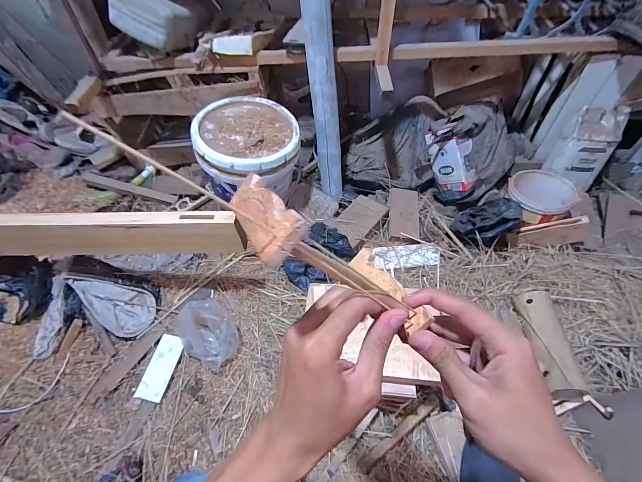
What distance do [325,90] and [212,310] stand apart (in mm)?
670

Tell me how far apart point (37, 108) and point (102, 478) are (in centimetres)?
151.2

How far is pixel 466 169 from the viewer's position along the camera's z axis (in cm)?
102.9

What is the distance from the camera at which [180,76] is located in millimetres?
912

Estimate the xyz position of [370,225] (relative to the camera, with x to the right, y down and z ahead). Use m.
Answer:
(0.162, -0.052, 1.014)

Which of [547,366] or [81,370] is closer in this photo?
[547,366]

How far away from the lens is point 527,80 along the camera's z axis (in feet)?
3.69

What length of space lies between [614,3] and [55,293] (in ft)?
5.39

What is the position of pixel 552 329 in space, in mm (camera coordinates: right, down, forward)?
(523, 200, 702)

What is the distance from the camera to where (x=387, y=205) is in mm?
1087

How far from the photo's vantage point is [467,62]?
111.2cm

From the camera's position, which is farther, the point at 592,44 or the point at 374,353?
the point at 592,44

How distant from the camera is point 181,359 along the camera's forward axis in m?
0.80

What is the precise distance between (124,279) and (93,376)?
0.25 m

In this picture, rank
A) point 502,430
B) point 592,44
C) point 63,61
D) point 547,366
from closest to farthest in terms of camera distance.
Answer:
point 502,430 < point 547,366 < point 592,44 < point 63,61

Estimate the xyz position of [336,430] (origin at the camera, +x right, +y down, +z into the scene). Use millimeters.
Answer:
(10, 121, 199)

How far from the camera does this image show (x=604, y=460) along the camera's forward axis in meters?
0.64

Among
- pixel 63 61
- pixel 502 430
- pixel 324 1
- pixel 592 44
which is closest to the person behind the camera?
pixel 502 430

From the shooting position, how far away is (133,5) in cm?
79.7

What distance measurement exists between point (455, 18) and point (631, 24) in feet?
1.88

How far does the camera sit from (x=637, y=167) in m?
1.10

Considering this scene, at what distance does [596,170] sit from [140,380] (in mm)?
1486

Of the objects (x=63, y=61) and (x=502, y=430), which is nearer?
(x=502, y=430)
